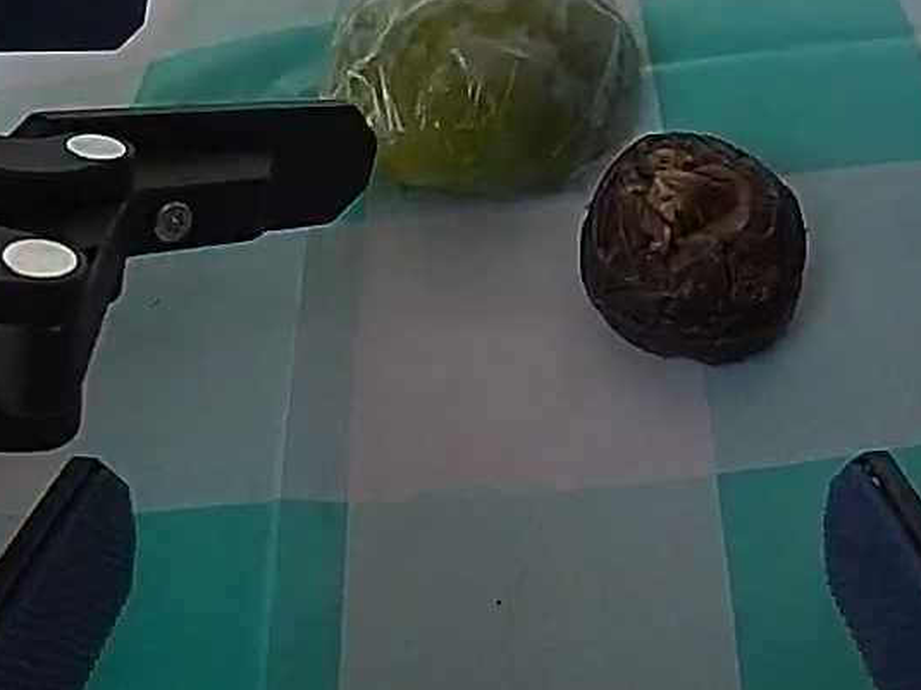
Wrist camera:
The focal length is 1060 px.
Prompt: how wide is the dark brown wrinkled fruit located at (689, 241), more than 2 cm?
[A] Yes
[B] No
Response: A

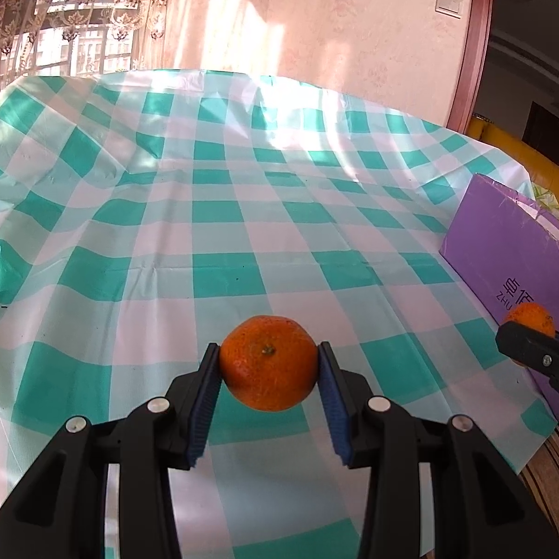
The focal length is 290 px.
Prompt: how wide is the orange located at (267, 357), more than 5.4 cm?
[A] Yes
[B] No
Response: B

